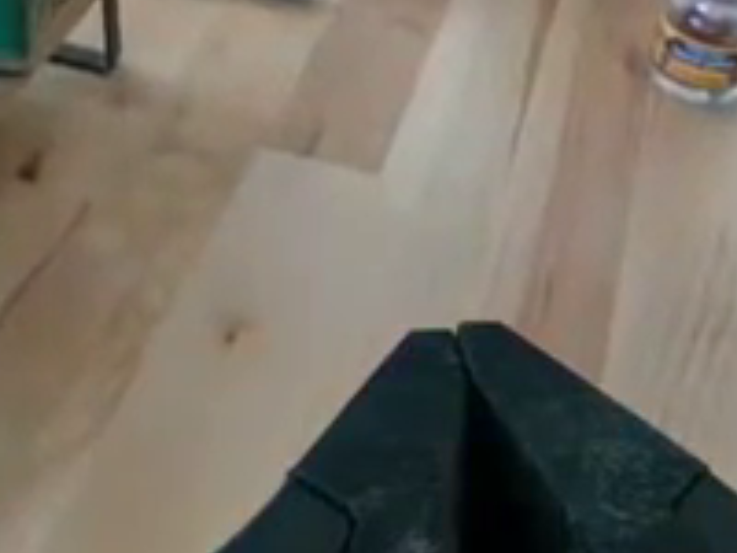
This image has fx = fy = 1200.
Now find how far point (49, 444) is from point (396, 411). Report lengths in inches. 10 in
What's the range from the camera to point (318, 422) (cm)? 34 cm
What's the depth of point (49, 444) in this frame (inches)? 13 in
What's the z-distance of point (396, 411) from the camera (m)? 0.09 m
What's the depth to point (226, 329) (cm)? 36 cm
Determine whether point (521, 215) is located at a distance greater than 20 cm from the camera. yep
